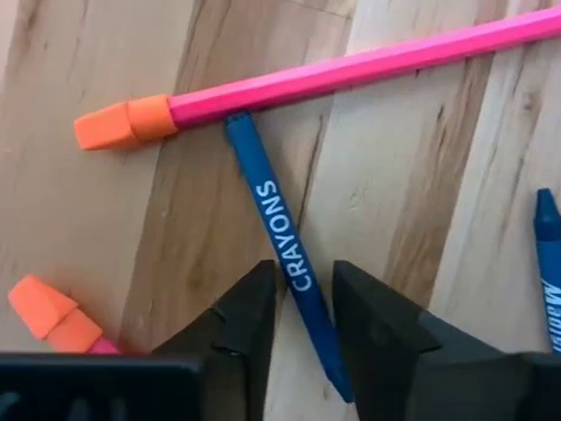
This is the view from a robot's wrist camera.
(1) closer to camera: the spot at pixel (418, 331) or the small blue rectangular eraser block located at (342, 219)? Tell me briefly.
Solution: I can't spot any small blue rectangular eraser block.
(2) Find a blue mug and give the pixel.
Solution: I can't spot any blue mug.
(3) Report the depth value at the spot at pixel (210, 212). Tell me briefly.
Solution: About 10.5 centimetres.
